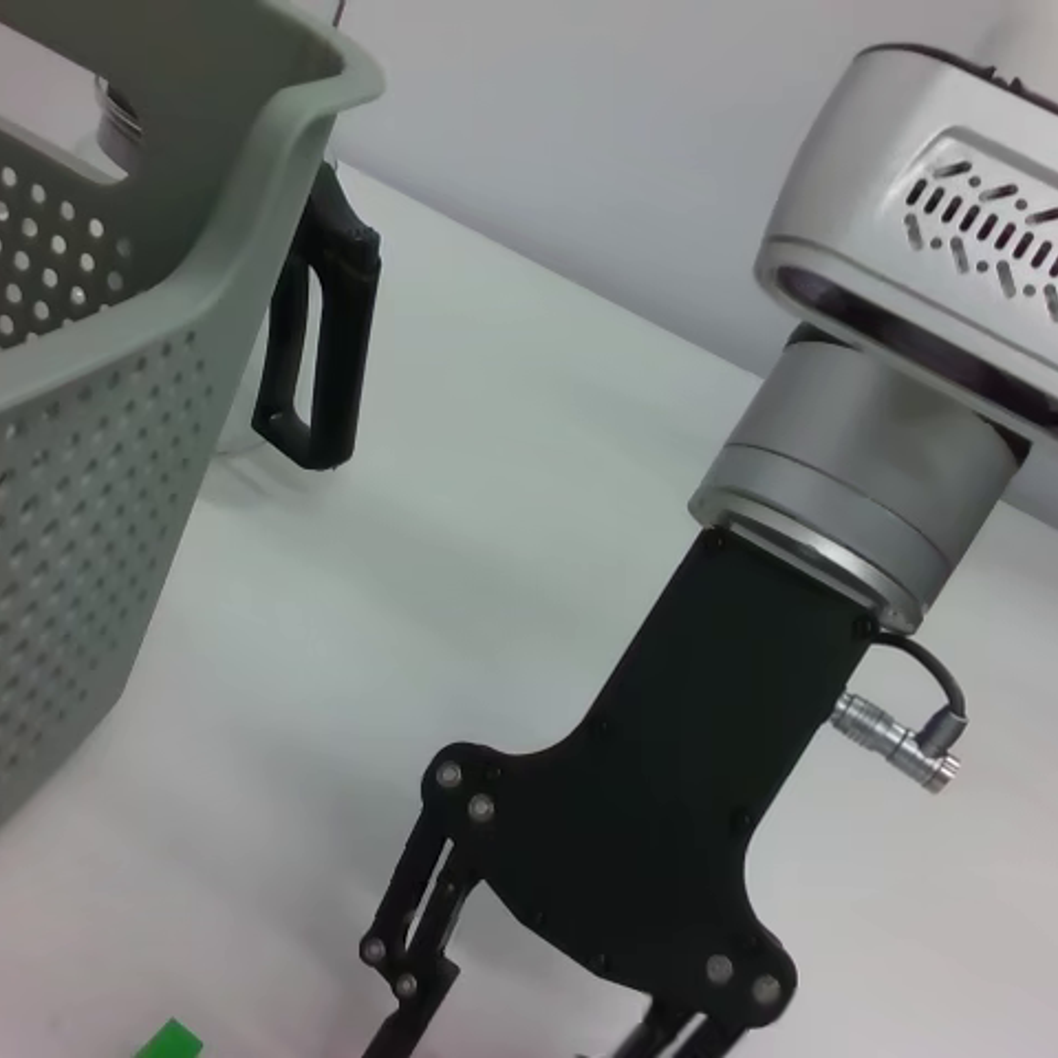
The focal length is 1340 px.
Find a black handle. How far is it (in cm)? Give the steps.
Position in the image: (322, 329)
Edge pixels: (298, 463), (343, 191)
Size in pixels = sqrt((343 - 298)**2 + (463 - 191)**2) = 276 px
Physical size ~ 10.1 cm
Depth = focal length * physical size / size in pixels = 1340 * 10.1 / 276 = 49.0 cm
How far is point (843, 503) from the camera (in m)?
0.26
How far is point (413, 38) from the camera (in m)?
0.88
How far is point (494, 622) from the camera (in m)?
0.50
